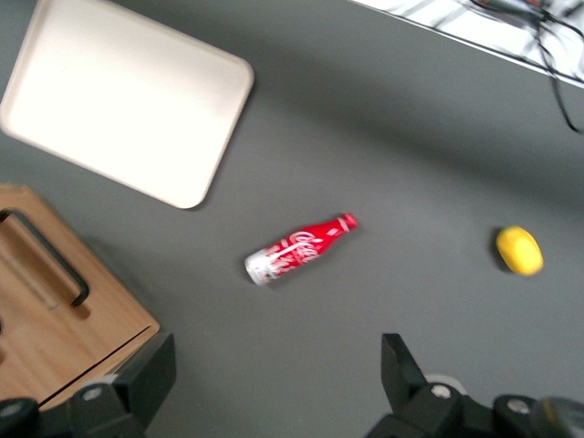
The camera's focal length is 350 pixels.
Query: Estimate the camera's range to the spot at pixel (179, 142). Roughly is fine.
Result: approx. 603 millimetres
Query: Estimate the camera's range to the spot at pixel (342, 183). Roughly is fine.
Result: approx. 604 millimetres
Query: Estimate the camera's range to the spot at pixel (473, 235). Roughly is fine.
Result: approx. 605 millimetres
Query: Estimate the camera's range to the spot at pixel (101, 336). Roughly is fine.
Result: approx. 492 millimetres
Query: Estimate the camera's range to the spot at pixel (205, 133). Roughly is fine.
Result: approx. 602 millimetres
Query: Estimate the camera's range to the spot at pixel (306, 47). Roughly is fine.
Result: approx. 593 millimetres
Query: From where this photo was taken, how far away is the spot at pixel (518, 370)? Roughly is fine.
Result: approx. 615 millimetres
